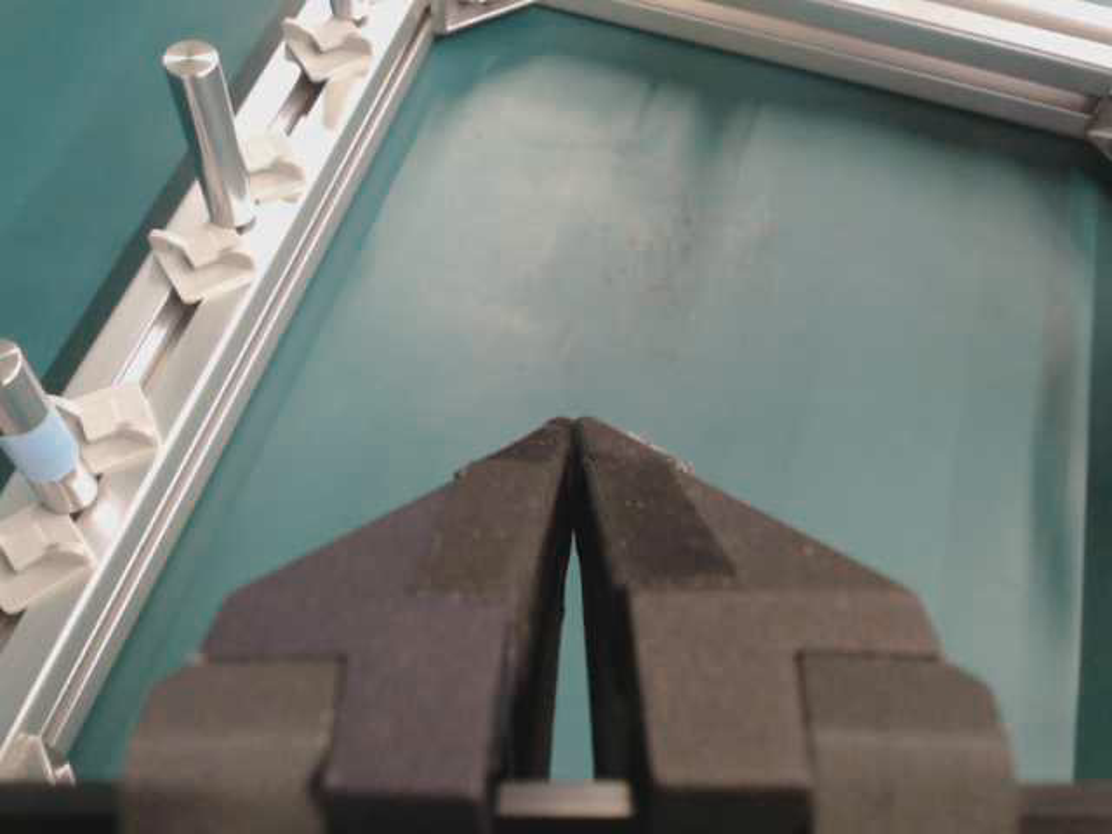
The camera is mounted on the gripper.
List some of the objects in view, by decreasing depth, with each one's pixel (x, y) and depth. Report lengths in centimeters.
silver metal rod: [723, 25]; 35.5 cm
aluminum profile rail: [1046, 65]; 33.5 cm
aluminum profile rail: [197, 367]; 26.1 cm
silver metal rod: [198, 86]; 24.0 cm
silver metal rod: [44, 449]; 21.8 cm

